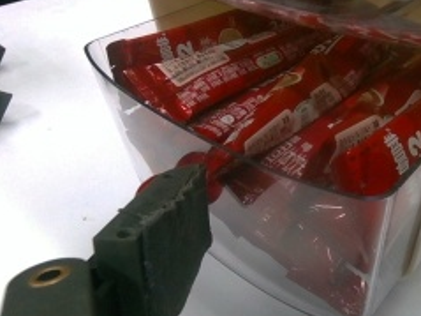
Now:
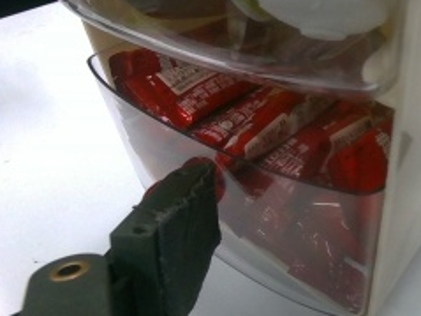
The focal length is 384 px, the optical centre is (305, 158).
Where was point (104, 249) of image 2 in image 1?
hidden
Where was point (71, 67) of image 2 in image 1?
hidden
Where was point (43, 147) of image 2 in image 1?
[82, 117]
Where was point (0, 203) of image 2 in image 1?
[46, 167]
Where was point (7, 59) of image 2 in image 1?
[42, 35]
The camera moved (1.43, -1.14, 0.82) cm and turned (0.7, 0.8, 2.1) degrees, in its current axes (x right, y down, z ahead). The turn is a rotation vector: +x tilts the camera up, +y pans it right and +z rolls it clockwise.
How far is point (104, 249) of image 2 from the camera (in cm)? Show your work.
Same point in image 1: hidden, so can't triangulate
Depth by eye ≈ 17.3 cm
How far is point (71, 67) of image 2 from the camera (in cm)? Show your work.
Same point in image 1: hidden, so can't triangulate
Depth by eye ≈ 31.3 cm
